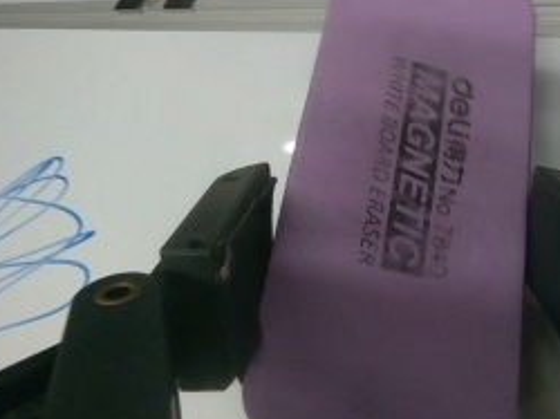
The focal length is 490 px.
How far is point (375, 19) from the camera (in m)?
0.105
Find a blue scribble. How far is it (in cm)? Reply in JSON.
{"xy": [16, 231], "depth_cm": 20.1}
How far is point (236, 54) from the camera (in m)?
0.191
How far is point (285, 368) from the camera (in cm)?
8.1
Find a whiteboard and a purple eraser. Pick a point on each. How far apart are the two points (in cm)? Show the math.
Whiteboard: pixel (63, 133), depth ~ 21.5 cm
Purple eraser: pixel (386, 364), depth ~ 8.2 cm
Offset in the image plane ~ 14.3 cm
Depth offset = 21.5 - 8.2 = 13.3 cm
Distance = sqrt(offset in the image plane**2 + depth offset**2) = sqrt(14.3**2 + 13.3**2) = 19.5 cm
